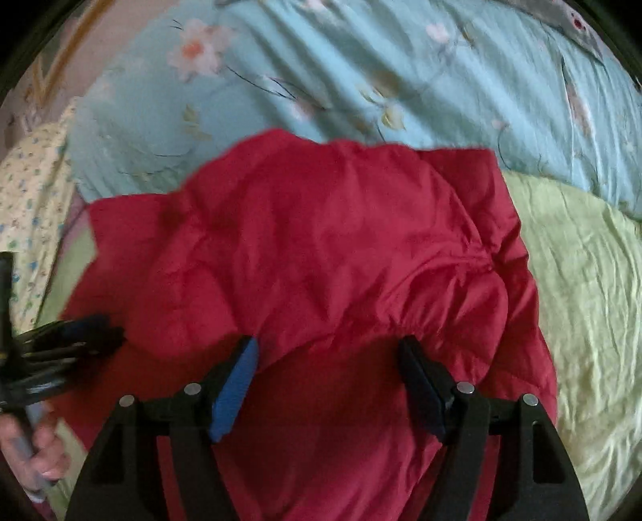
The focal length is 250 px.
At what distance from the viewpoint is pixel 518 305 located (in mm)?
111

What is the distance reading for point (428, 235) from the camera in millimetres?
127

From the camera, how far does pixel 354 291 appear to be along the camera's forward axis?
11.6 cm

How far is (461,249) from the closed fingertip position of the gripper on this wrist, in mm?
95

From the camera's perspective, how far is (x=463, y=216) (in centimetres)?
13.2

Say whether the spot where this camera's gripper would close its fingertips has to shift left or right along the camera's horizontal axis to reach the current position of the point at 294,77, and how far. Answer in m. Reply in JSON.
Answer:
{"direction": "left", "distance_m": 0.036}

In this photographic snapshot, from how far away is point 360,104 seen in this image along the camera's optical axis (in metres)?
0.229

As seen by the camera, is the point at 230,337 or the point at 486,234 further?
the point at 486,234

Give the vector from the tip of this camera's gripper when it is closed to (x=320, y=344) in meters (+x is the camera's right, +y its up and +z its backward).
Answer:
(-0.003, 0.004, 0.019)

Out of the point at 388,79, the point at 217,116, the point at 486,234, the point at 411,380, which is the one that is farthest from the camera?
the point at 217,116

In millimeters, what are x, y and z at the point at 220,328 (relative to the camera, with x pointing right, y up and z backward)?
(-51, -27, -111)

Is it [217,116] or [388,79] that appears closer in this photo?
[388,79]

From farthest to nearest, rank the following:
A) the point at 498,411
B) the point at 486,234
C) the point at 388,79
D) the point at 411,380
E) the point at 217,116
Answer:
the point at 217,116, the point at 388,79, the point at 486,234, the point at 411,380, the point at 498,411

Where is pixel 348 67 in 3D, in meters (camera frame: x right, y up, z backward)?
(0.026, 0.227, -0.201)

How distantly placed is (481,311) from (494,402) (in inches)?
2.41

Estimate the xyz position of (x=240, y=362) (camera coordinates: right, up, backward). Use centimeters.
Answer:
(-3.4, -3.5, -9.1)

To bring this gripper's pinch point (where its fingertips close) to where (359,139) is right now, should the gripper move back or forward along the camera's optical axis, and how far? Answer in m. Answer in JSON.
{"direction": "forward", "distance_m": 0.132}

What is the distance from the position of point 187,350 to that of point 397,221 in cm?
12.6

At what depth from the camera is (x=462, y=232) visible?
0.133m

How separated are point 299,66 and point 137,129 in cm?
29.0

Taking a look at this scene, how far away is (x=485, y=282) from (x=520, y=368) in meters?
0.055

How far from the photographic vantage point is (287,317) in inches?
4.42

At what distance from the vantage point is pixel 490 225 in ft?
0.440

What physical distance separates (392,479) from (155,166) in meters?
0.487

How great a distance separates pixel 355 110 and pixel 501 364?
276 mm

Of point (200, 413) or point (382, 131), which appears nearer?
point (200, 413)

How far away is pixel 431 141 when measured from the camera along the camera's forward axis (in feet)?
0.817
